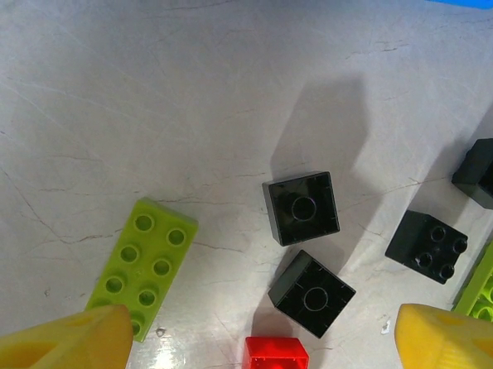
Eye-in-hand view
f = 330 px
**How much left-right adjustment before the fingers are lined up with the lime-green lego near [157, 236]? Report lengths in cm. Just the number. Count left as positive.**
4.9

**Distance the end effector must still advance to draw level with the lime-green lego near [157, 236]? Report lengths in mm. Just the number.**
63

